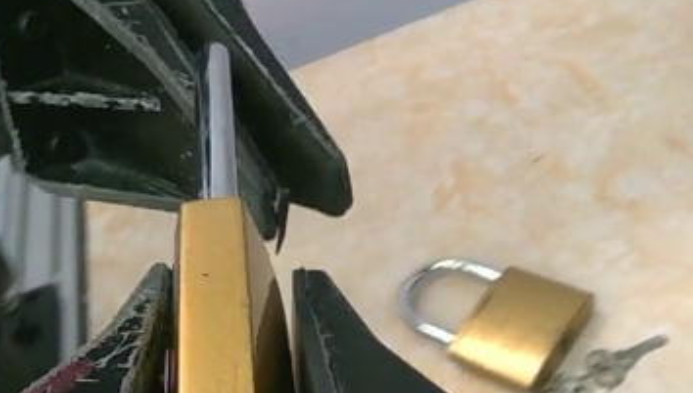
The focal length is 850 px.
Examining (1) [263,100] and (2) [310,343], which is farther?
(1) [263,100]

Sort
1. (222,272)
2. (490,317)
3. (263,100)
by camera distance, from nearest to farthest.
(222,272), (263,100), (490,317)

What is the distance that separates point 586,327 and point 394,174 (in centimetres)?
17.8

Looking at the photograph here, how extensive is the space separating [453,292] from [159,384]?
40.8 cm

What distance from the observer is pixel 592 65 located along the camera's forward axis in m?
0.613

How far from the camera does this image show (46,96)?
192 millimetres

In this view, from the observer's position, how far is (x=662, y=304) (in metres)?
0.457

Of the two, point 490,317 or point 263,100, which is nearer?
point 263,100

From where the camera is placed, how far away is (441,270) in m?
0.512

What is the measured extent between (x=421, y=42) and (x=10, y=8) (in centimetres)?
52.9

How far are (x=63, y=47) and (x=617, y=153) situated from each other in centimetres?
42.1

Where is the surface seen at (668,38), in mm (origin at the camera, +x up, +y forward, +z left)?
(112, 612, -225)

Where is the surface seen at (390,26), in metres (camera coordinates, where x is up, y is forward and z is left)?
(0.154, 0.767, -0.038)

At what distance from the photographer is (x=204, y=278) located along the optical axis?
107 millimetres

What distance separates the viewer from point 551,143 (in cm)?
56.7

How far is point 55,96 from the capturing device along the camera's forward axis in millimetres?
192

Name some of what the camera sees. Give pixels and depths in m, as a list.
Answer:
- brass padlock (218, 378): 0.095 m

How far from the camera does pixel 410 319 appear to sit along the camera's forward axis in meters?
0.485
